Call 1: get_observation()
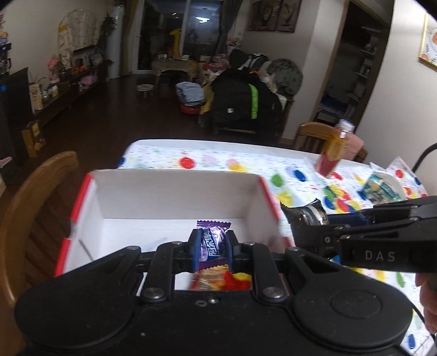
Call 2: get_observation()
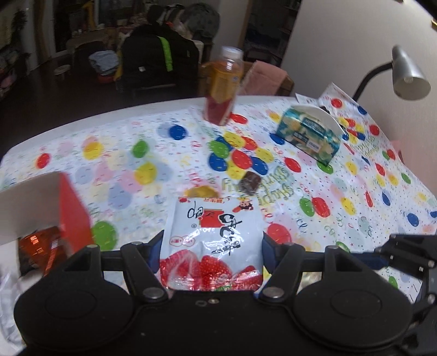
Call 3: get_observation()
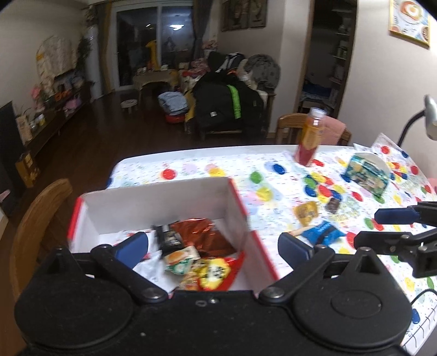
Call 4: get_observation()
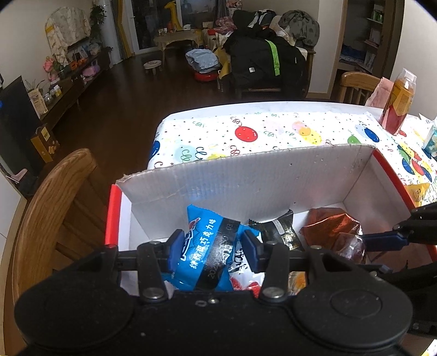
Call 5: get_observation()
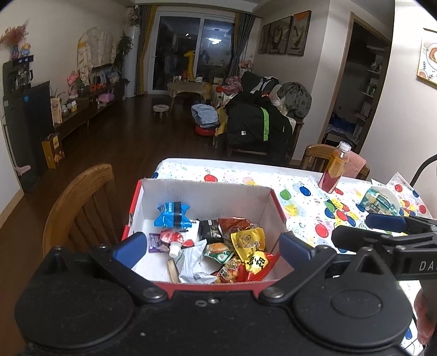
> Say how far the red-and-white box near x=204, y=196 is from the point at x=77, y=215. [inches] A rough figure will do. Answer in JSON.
{"estimate_in": 14}
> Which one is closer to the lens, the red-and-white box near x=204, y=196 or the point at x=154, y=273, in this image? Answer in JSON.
{"estimate": "point at x=154, y=273"}
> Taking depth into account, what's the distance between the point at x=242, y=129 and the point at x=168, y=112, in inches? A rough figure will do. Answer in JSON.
{"estimate_in": 70}
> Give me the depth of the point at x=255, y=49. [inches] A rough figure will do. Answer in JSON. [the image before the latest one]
{"estimate_in": 55}
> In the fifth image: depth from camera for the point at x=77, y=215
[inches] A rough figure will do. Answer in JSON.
{"estimate_in": 18}
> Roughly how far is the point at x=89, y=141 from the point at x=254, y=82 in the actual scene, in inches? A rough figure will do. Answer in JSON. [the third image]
{"estimate_in": 81}
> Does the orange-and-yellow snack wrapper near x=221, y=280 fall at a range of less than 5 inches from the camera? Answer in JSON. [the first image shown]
{"estimate": false}
